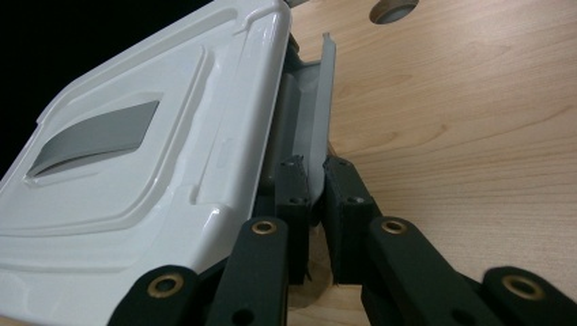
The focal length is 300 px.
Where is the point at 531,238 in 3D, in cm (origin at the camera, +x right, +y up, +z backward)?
(12.5, -3.9, -15.1)

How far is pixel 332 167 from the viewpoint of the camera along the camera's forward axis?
9.6 centimetres

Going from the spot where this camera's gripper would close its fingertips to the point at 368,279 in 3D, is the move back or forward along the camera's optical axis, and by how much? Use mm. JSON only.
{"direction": "back", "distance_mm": 36}

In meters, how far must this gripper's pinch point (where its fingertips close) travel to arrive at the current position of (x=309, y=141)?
0.02

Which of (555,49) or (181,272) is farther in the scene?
(555,49)

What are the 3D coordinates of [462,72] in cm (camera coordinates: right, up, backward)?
(13.2, 6.8, -22.1)

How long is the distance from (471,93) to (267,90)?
0.17m

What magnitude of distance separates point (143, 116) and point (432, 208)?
0.18 m

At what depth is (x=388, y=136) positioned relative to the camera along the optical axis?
0.740 feet

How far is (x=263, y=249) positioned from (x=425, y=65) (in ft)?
0.77

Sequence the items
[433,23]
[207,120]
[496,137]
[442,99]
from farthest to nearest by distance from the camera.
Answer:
[433,23] → [442,99] → [496,137] → [207,120]

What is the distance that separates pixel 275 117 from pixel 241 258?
0.08 meters

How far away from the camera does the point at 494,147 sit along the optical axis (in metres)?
0.18

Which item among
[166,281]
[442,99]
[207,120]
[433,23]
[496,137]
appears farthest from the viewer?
[433,23]

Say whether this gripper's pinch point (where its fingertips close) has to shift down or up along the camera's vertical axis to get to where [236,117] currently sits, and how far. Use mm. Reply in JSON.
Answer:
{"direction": "up", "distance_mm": 24}

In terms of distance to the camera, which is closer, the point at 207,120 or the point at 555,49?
the point at 207,120

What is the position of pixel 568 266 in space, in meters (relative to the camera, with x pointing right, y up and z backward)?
(0.132, -0.049, -0.139)

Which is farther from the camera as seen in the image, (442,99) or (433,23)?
(433,23)

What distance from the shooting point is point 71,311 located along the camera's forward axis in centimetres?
9.1

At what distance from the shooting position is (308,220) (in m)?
0.08

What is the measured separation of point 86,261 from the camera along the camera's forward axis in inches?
4.43

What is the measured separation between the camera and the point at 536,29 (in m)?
0.21

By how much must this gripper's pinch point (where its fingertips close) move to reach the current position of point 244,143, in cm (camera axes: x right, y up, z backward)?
(-2.3, 1.3, 1.4)

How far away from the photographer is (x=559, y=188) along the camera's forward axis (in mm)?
155

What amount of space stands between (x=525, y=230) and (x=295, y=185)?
0.468 feet

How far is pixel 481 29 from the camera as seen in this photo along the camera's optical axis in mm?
233

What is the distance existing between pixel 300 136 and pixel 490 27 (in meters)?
0.20
